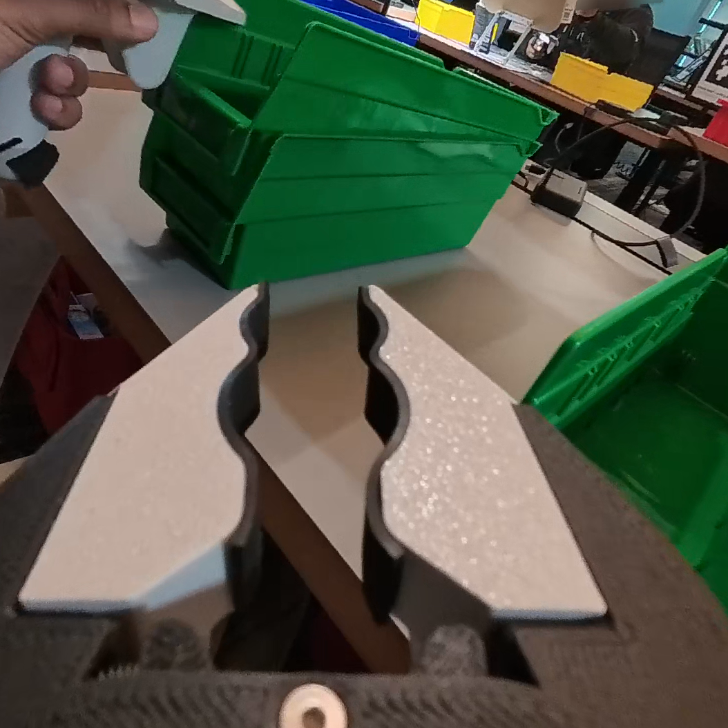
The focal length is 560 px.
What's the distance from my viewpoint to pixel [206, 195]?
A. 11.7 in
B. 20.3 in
A.
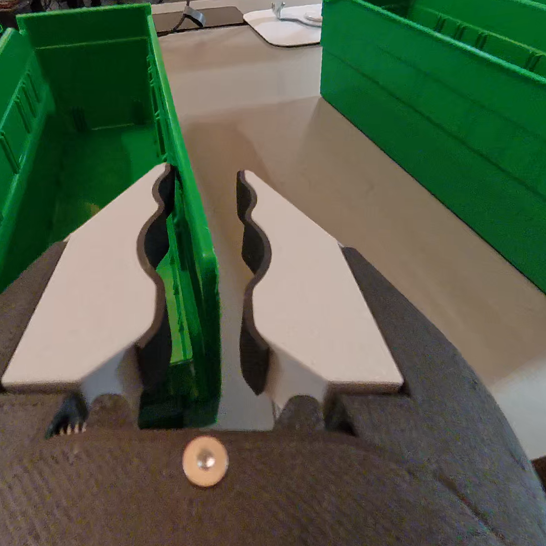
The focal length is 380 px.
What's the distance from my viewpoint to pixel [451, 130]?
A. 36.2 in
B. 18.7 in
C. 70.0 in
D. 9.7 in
D.
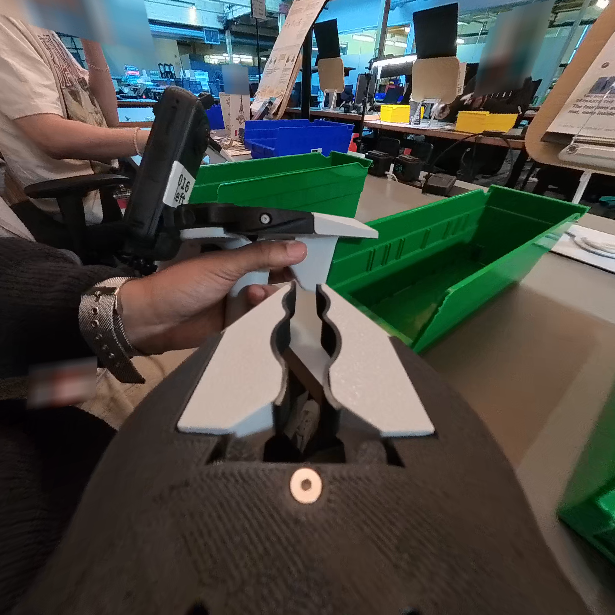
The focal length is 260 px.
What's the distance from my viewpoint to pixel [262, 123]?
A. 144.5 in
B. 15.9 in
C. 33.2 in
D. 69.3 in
C.
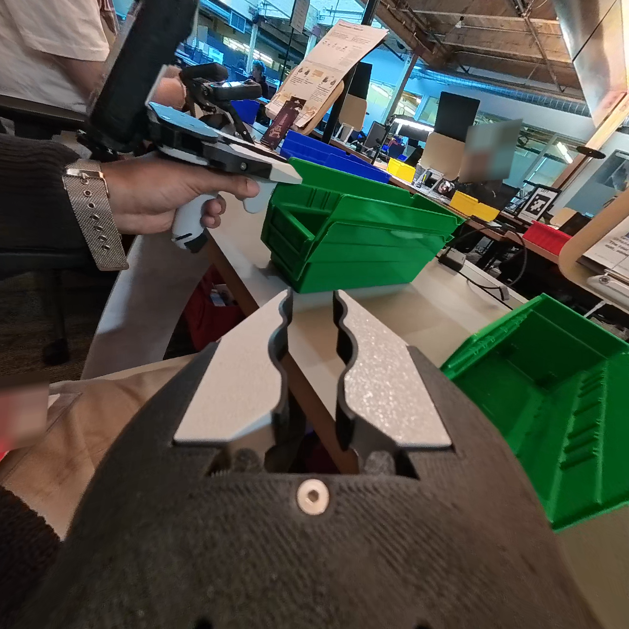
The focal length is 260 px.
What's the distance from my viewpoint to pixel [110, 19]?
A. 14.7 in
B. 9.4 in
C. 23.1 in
C.
